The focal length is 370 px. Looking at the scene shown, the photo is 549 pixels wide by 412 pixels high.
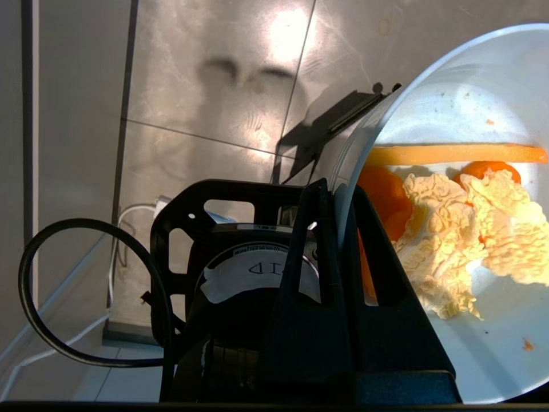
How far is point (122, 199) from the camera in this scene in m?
0.996

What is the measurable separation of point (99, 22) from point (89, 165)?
25.1 centimetres

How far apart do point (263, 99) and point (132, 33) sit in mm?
323

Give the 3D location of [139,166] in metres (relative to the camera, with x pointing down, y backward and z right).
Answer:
(-0.101, -0.965, -0.340)

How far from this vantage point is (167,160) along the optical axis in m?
0.960

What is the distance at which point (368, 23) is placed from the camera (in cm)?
85.3

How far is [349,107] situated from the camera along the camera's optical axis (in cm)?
92.0

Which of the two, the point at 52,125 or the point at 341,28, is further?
the point at 341,28

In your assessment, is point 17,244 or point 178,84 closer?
point 17,244

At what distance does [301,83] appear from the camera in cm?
90.1

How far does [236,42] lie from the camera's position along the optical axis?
86.7 centimetres

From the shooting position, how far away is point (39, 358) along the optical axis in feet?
1.937

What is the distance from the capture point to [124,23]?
741 millimetres

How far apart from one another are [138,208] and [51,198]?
0.408 meters

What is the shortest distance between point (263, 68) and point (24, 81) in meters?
0.533

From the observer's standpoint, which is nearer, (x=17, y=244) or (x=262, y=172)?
(x=17, y=244)

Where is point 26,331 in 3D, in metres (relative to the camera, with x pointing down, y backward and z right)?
(0.194, -0.592, -0.383)

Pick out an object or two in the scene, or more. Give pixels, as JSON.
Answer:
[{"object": "scraps", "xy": [473, 229]}]
